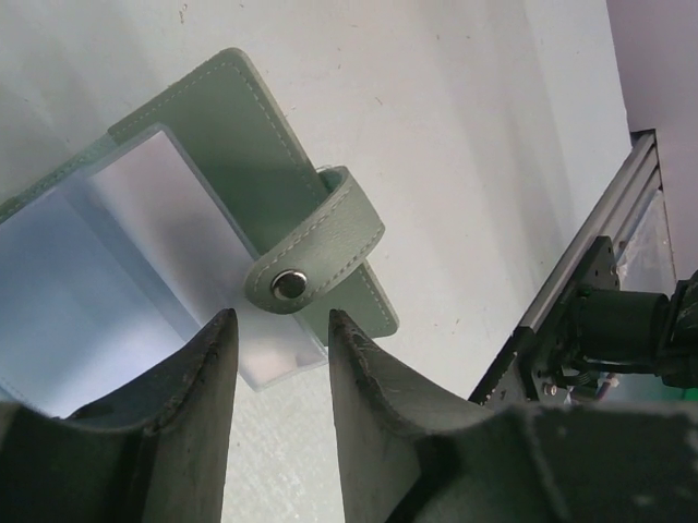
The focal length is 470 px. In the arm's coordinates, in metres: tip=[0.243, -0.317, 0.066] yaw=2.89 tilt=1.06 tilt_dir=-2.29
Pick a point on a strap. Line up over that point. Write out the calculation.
Strap: at (317, 255)
Where the gripper would land: (275, 318)
Gap right in the image ≈ -0.003 m
Gap up in the image ≈ 0.020 m
Image right, in the arm's axes = (cos(yaw), sin(yaw)) = (cos(2.89), sin(2.89)) = (-0.969, 0.249)
Image up, in the arm's axes = (-sin(yaw), cos(yaw)) = (-0.249, -0.969)
Move = gap right × image right + gap up × image up = -0.003 × (-0.969, 0.249) + 0.020 × (-0.249, -0.969) = (-0.002, -0.020) m
New position = tip + move = (0.243, -0.317) + (-0.002, -0.020) = (0.241, -0.337) m
Length of the move = √((-0.002)² + (-0.020)²) = 0.02010 m
Lined up to begin with (within 0.02 m)? 0.02010 ≥ 0.02, so no
